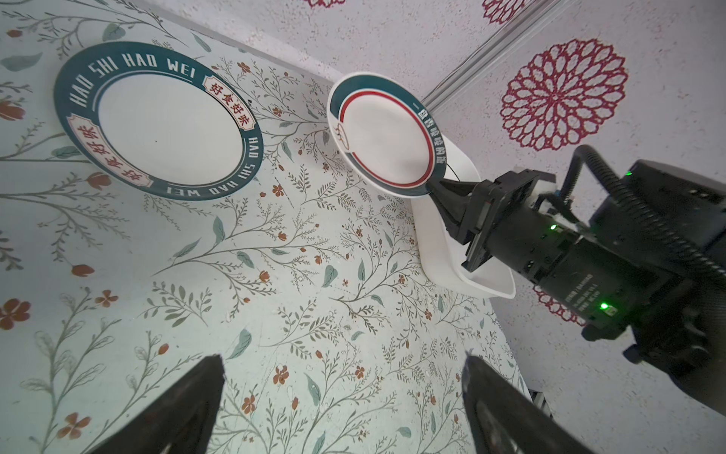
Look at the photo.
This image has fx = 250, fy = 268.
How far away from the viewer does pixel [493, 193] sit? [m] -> 0.227 m
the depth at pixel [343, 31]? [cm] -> 46.2 cm
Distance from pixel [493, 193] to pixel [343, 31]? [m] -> 0.408 m
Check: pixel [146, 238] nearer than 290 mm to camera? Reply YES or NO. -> YES
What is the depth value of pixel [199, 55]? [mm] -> 329 mm
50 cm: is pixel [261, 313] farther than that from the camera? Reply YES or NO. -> NO
